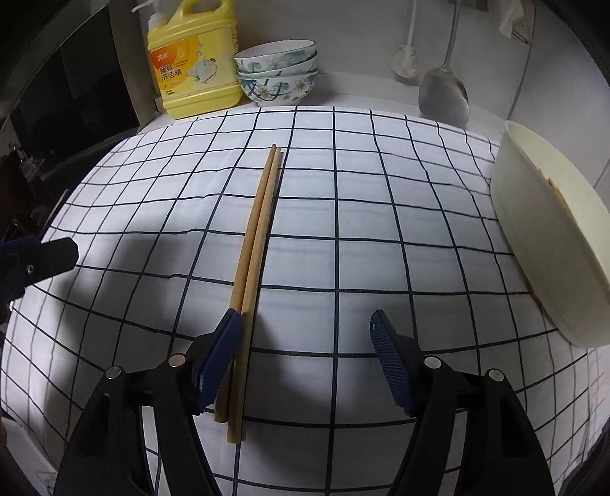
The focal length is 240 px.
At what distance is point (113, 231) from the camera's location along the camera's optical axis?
16.6 cm

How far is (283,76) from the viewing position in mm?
229

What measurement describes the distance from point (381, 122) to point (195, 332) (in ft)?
0.948

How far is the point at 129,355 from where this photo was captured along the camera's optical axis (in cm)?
10.9

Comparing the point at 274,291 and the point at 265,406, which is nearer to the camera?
the point at 265,406

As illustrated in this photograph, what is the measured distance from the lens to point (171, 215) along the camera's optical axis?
173 mm

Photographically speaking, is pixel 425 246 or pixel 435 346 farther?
pixel 425 246

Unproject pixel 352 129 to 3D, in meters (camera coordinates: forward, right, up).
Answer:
(0.238, 0.053, 0.151)

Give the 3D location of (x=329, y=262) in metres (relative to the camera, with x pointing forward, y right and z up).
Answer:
(0.148, 0.015, -0.001)

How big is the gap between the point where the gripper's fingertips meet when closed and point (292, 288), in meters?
0.024

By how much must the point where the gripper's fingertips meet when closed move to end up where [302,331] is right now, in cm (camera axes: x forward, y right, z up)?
(-0.5, -0.3, -0.3)

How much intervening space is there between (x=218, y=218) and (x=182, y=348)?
3.86 inches

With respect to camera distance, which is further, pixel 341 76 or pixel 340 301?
pixel 341 76

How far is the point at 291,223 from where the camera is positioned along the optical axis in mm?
166

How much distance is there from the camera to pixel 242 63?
0.712ft

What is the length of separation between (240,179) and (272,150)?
0.050 m

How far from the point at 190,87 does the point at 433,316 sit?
410 mm

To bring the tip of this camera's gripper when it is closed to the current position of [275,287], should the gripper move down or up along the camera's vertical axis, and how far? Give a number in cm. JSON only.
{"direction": "up", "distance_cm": 2.0}

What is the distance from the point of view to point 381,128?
0.784ft

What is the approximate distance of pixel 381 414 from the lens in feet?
0.322

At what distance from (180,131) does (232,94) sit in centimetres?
10.6

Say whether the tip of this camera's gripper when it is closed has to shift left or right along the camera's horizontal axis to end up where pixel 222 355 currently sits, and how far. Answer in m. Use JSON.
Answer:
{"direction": "left", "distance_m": 0.035}

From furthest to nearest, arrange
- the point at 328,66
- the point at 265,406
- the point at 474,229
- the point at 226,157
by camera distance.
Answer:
the point at 328,66
the point at 226,157
the point at 474,229
the point at 265,406

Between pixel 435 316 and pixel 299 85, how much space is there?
307 millimetres

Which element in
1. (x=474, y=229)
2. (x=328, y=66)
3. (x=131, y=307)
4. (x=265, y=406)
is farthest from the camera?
(x=328, y=66)

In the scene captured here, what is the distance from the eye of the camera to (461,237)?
0.160 meters

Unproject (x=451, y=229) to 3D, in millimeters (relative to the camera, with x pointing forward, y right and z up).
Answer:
(165, 119, 25)
